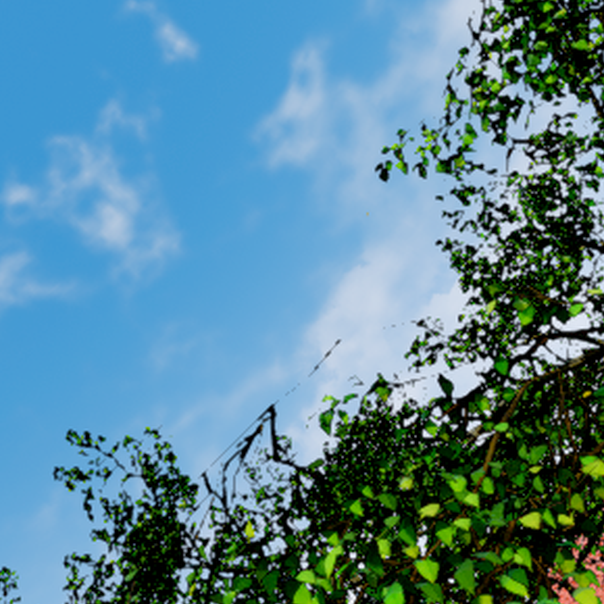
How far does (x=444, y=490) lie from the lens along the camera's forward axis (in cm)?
369

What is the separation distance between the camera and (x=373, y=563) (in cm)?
259

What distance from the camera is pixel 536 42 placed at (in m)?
5.97

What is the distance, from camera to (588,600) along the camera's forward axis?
2712mm

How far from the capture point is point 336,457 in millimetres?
19998

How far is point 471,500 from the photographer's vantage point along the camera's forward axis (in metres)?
2.93
